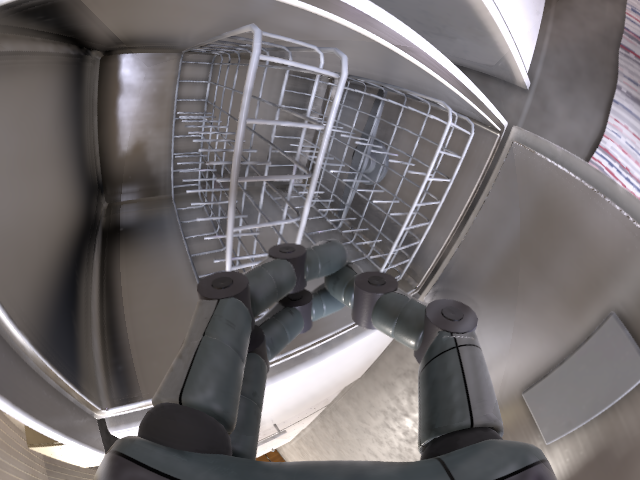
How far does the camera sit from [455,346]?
0.062 m

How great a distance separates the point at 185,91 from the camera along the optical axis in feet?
1.521

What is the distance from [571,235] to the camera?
22.2 cm

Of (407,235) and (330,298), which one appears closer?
(330,298)

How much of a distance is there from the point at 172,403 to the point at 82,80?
53.4 centimetres

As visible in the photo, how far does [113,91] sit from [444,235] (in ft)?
2.572

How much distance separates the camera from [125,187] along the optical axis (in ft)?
1.650

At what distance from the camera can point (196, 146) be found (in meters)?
0.566

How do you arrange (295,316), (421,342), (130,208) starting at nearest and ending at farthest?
(421,342) < (295,316) < (130,208)

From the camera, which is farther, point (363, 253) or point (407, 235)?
point (363, 253)

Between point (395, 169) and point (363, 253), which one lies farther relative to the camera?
point (363, 253)

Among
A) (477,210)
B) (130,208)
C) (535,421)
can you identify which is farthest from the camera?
(130,208)

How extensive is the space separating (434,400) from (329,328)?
38.0 cm

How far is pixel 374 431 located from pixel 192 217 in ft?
3.883

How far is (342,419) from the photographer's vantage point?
1155 mm

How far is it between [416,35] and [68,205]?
0.466m

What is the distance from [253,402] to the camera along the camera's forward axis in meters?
0.063

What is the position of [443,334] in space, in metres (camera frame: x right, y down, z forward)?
(0.038, 0.029, 0.069)

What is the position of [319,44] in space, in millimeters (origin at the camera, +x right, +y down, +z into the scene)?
(0, -193, 201)

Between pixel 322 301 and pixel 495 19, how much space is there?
0.386m

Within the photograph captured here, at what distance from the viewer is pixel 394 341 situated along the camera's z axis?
805 mm

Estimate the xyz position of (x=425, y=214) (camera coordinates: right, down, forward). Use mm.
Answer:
(228, -55, 519)

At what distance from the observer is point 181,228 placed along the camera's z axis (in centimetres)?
50.0
